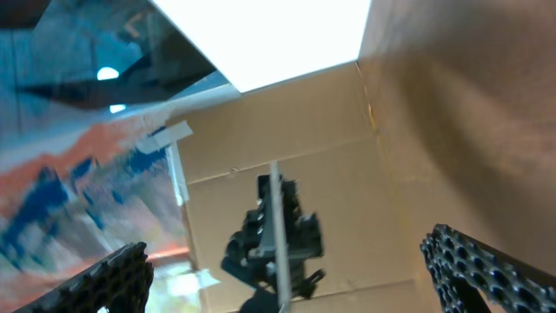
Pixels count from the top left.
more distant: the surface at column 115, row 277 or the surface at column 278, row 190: surface at column 278, row 190
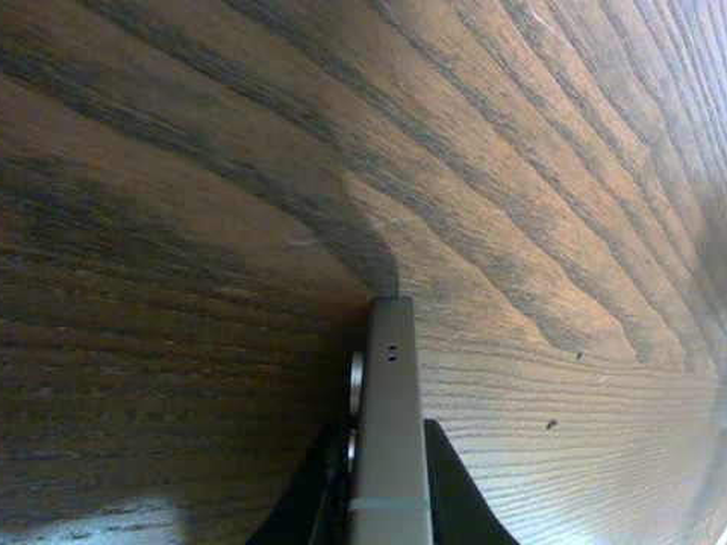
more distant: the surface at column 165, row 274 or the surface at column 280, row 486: surface at column 280, row 486
